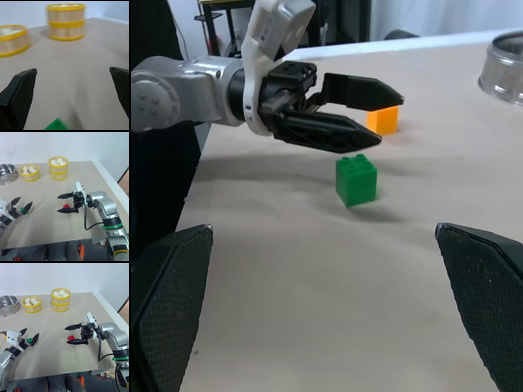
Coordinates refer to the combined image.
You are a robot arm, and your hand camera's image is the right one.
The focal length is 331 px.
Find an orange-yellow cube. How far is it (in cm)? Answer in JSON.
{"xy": [382, 120], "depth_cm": 40.8}
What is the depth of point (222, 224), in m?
0.305
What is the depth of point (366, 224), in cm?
28.8
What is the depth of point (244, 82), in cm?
27.9
